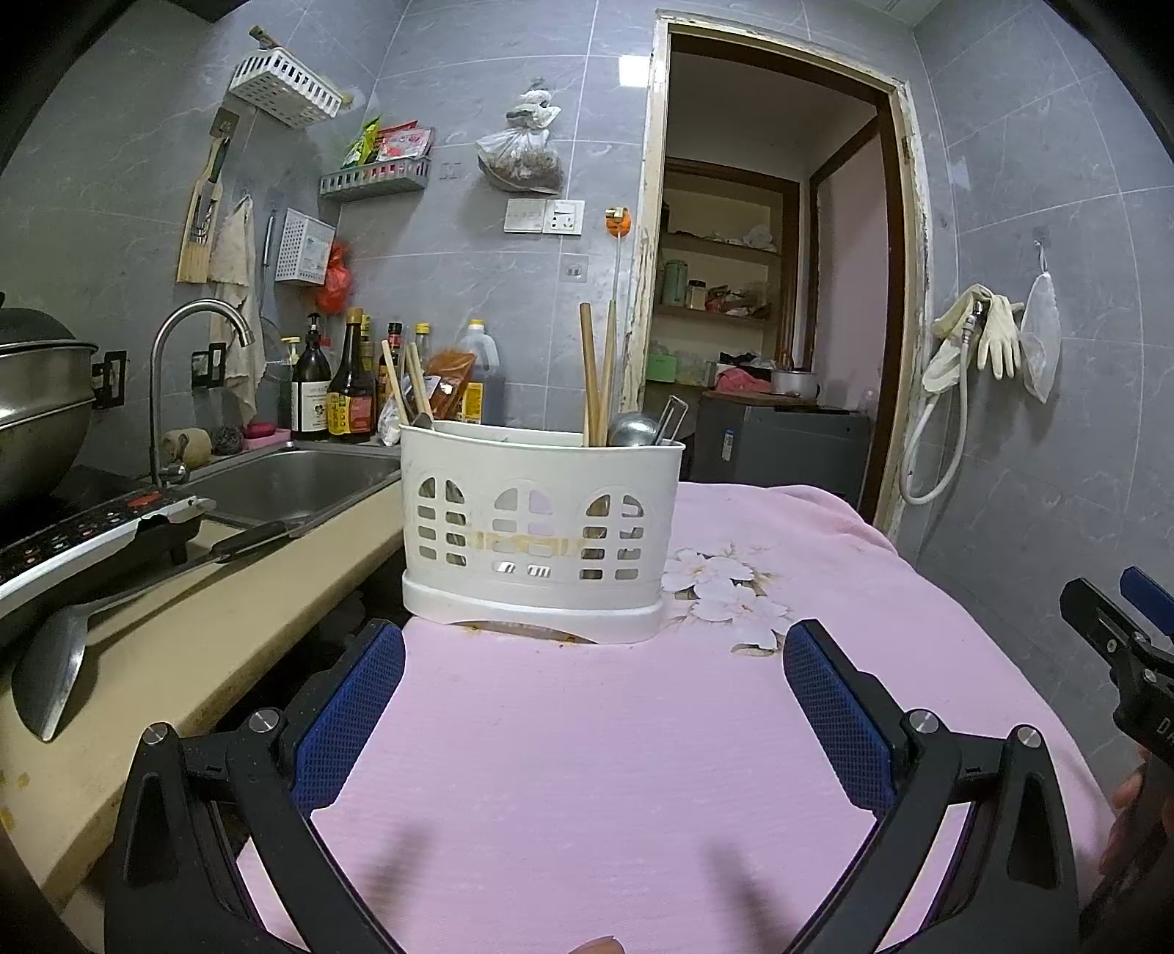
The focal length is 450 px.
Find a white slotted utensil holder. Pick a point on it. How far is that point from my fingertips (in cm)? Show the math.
Where the fingertips would meet: pixel (588, 612), depth: about 13.1 cm
White slotted utensil holder: pixel (540, 540), depth: about 26.7 cm
Ahead = object depth - fingertip depth = 26.7 - 13.1 = 13.6 cm
Right of the fingertips: about -2.9 cm
Down from the fingertips: about -0.8 cm
Straight-line distance = sqrt(ahead^2 + right^2 + down^2) = sqrt(13.6^2 + (-2.9)^2 + (-0.8)^2) = 13.9 cm
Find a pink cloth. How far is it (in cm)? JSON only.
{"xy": [588, 771], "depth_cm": 17.5}
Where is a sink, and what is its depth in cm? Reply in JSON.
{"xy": [294, 485], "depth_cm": 71.8}
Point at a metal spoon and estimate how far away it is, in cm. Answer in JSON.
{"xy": [635, 430], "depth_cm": 30.9}
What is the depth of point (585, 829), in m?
0.143
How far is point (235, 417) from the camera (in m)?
0.658
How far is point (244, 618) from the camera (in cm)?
23.2
